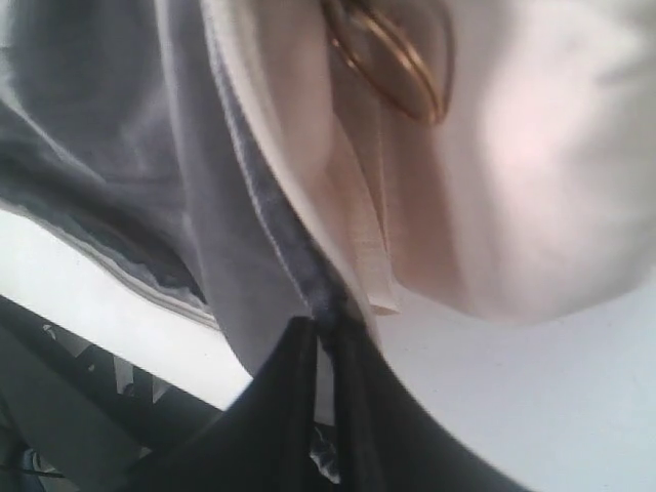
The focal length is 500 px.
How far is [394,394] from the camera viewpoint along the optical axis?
0.085 metres

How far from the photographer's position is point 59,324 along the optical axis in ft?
1.335

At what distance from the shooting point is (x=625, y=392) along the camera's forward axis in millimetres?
205

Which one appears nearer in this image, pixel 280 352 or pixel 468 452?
pixel 468 452

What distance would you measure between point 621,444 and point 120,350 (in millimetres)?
321

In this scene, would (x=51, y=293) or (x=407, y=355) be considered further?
(x=51, y=293)

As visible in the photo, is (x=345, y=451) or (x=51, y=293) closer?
(x=345, y=451)

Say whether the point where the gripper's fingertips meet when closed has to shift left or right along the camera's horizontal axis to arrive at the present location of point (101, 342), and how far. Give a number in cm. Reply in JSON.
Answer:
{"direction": "left", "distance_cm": 17.0}

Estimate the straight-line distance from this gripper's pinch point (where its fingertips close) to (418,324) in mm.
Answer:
135

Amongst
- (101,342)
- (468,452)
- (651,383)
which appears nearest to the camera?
(468,452)

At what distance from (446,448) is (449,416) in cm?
19.8

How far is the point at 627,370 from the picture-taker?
203mm

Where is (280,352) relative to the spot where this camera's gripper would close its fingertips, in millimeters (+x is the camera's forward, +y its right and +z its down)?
(-23, -8, -7)

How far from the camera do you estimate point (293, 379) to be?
8.8 cm

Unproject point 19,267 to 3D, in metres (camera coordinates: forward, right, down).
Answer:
(0.409, -0.246, 0.034)

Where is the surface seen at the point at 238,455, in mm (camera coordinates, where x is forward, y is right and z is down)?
(65, -11, 30)

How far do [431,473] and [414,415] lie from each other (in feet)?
0.051

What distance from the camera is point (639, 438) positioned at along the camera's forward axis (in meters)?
0.204

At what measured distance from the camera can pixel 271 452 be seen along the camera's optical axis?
0.066 metres

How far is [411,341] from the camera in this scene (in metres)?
0.252

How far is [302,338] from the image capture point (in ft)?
0.339

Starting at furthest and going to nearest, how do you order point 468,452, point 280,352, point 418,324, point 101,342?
point 101,342
point 418,324
point 280,352
point 468,452

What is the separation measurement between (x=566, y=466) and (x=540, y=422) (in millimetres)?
23

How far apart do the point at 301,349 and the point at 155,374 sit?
0.992ft

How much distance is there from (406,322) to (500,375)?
0.048 metres

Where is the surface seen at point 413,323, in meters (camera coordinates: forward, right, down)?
(0.247, 0.042, 0.048)

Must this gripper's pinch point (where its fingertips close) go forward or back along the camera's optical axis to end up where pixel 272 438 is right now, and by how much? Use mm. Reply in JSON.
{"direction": "back", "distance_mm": 50}
